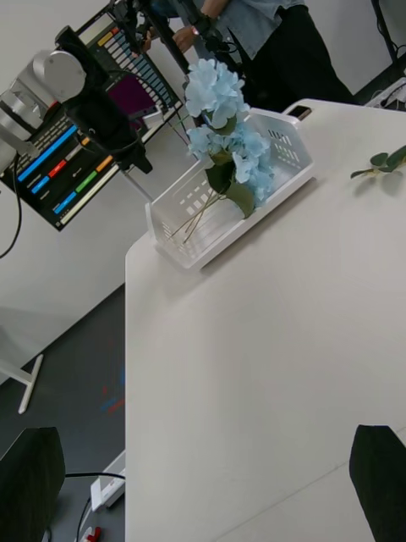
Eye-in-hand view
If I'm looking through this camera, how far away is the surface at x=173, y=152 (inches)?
~92.9 in.
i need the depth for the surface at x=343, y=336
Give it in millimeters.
~407 mm.
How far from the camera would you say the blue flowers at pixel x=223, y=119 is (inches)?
~22.7 in.
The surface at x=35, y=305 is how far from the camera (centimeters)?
~276.5 cm.
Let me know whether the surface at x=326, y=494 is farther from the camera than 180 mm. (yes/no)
Yes.
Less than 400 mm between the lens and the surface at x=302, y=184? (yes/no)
No.
